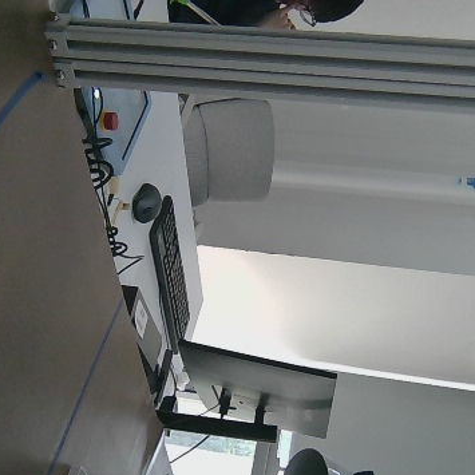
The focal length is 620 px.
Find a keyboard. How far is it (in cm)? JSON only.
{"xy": [163, 233], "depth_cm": 143.8}
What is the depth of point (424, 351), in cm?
286.6
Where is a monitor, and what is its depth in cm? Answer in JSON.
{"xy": [260, 391], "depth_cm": 133.0}
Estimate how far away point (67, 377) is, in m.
0.807
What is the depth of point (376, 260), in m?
2.513
